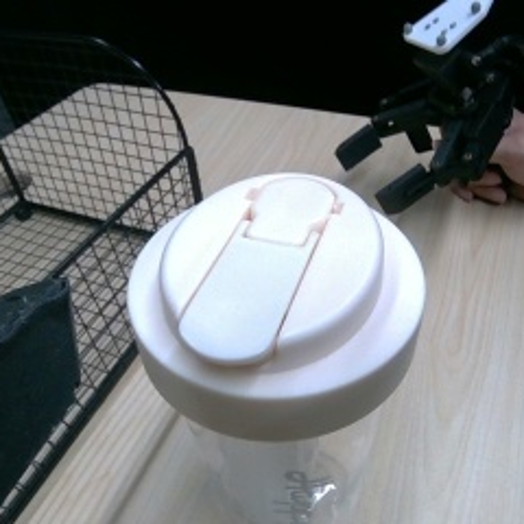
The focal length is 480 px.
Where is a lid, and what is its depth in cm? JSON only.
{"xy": [278, 278], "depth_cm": 12.0}
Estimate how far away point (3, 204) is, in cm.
46.4
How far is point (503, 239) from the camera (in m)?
0.386
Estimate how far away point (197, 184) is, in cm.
34.5
